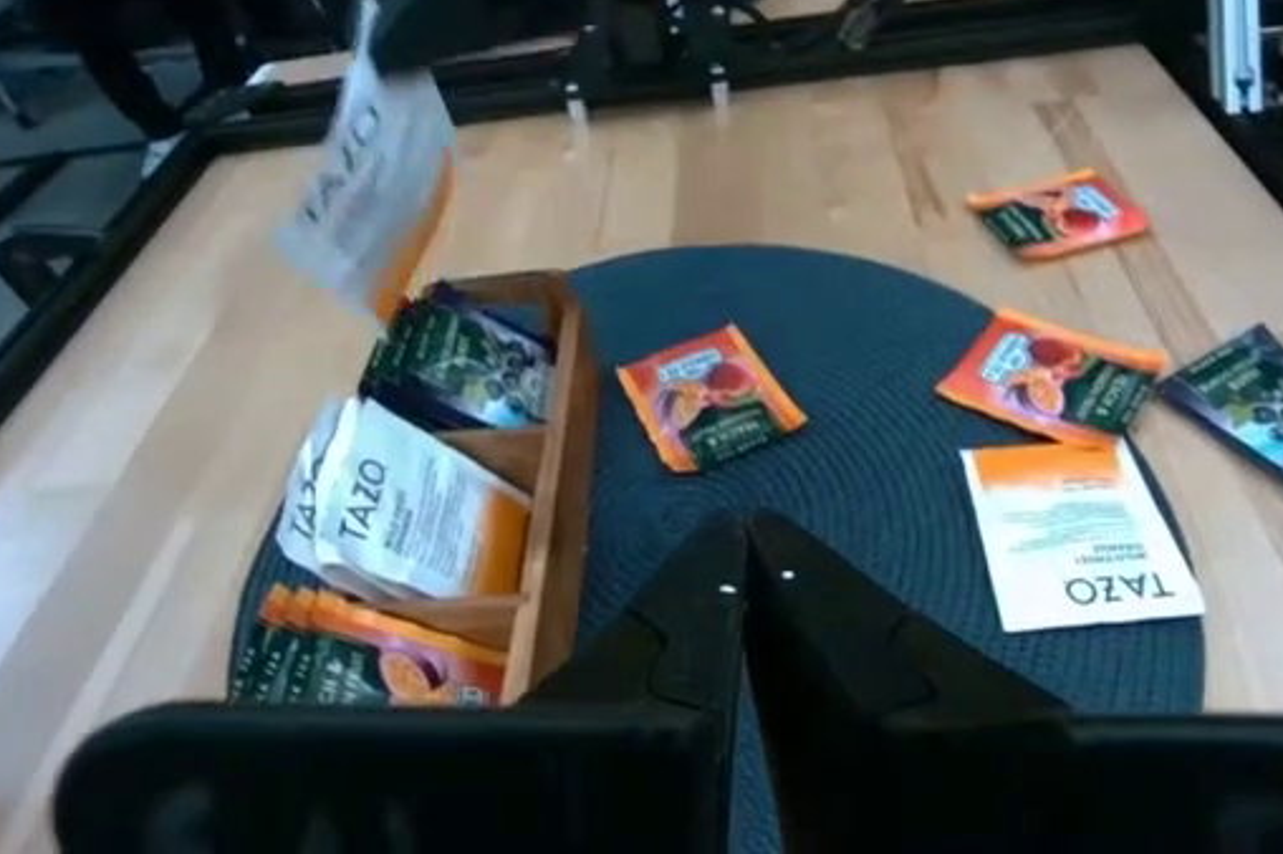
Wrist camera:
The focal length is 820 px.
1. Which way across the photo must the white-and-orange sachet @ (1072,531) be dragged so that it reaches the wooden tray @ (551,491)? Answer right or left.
left
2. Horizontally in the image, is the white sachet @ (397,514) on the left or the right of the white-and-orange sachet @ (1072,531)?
left
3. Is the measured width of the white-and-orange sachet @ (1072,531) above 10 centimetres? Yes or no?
no
